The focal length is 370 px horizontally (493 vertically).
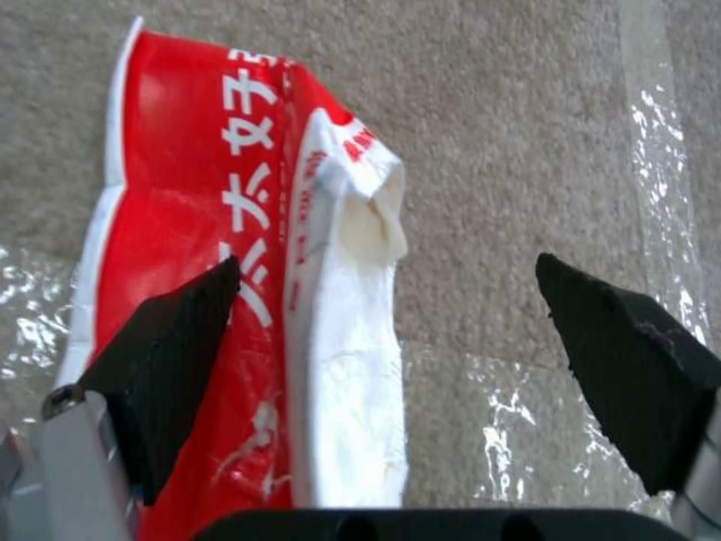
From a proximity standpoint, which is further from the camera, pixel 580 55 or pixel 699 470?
pixel 580 55

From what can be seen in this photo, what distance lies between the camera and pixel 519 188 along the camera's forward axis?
0.607 feet

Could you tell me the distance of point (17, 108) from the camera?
119 mm

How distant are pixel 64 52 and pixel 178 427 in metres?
0.111

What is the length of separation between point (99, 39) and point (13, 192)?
0.050 m

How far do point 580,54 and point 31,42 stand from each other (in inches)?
10.39

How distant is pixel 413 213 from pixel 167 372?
4.45 inches

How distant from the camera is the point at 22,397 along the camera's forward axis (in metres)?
0.108

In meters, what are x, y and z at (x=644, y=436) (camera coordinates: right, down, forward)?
(0.064, 0.028, 0.083)

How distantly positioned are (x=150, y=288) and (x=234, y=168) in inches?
1.59

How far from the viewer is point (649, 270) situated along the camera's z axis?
19.7 centimetres

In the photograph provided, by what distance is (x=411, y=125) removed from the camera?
0.172 metres

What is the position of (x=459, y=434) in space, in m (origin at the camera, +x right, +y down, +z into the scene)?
(0.041, 0.052, 0.153)

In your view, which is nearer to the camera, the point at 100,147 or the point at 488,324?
the point at 100,147

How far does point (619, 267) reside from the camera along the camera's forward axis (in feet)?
0.633

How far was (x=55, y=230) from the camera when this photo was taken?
118 mm

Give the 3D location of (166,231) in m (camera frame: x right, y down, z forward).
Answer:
(-0.064, -0.009, 0.119)

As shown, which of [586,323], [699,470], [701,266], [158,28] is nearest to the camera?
[699,470]

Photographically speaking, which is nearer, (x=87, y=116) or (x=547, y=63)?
(x=87, y=116)

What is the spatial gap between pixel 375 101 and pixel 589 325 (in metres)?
0.112

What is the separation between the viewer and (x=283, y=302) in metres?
0.119

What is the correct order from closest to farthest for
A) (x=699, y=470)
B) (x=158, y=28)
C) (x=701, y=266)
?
(x=699, y=470) < (x=158, y=28) < (x=701, y=266)

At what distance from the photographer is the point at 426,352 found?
0.511ft
